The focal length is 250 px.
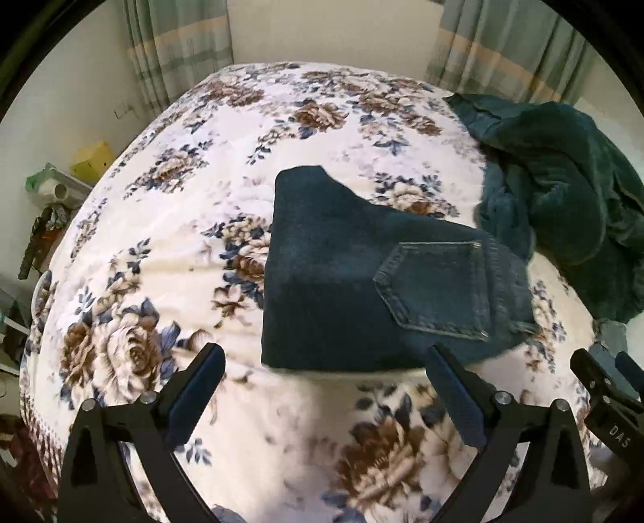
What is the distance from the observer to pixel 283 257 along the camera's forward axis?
0.243m

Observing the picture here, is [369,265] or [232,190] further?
[232,190]

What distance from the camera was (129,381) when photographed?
0.966 ft

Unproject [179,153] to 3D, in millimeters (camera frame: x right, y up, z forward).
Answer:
(-390, 329, 551)

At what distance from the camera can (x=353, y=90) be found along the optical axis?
747mm

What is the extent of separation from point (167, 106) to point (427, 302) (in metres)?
2.119

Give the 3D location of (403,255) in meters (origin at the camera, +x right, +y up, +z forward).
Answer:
(0.093, 0.018, 0.263)

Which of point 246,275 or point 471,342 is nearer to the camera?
point 471,342

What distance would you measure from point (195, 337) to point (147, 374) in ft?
0.381

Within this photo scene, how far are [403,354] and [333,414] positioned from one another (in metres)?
0.157

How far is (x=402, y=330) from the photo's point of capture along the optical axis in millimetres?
231

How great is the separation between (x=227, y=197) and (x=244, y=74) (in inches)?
35.07

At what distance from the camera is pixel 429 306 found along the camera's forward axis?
24.0cm

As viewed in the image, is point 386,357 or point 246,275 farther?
point 246,275

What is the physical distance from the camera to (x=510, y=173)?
1.602ft

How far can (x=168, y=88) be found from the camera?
3.799 ft

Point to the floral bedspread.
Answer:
(161, 241)

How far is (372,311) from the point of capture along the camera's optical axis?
0.236 meters
